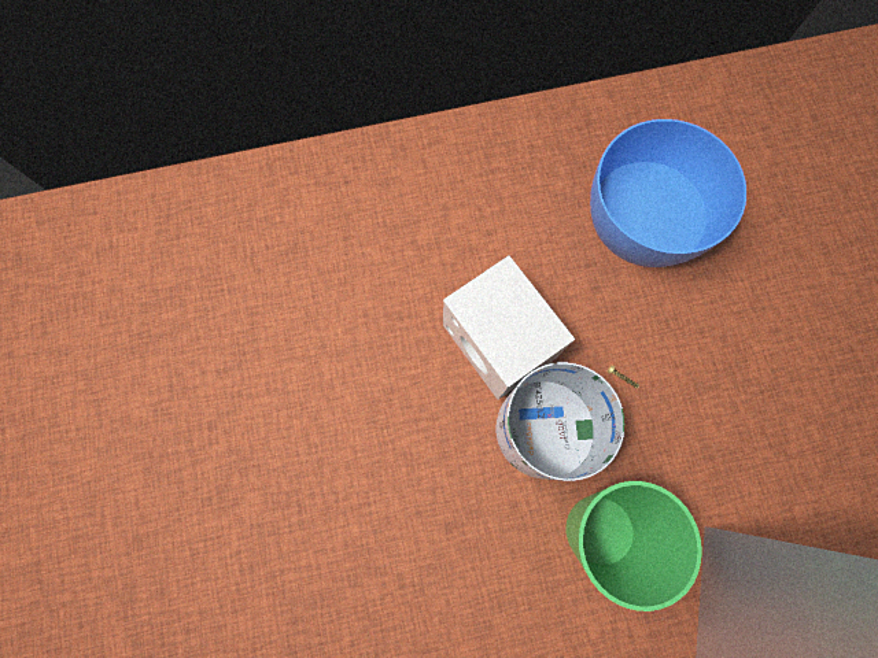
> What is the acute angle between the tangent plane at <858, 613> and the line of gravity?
0°
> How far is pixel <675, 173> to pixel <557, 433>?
0.30 m
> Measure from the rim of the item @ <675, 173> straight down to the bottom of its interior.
0.06 m
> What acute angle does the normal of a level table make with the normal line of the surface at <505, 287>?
0°
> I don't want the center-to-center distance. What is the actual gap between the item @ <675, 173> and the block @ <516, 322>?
0.10 m
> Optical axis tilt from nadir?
14°
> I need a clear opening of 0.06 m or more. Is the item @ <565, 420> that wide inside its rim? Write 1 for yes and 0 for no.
1
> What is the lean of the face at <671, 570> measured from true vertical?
7°
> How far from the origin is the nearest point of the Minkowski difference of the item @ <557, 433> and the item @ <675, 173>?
0.13 m
